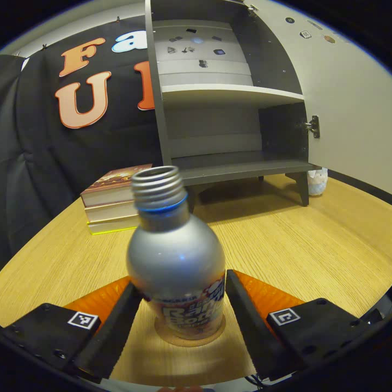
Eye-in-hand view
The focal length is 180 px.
straight-line distance the wooden table seen at (323, 256) to the capless bottle seen at (177, 262):
11.8 inches.
sensor-to-capless bottle seen at (177, 262) distance:
3.6 inches.
viewer distance to the wooden table seen at (323, 256):
9.5 inches.
depth difference (the spot at (77, 247) farther than the spot at (61, 271)):
3.5 inches.
the spot at (277, 252) camera distance:
11.0 inches.
true distance the spot at (173, 114) to the spot at (322, 212):
21.9 inches.
the spot at (322, 212) z-depth:
15.0 inches.
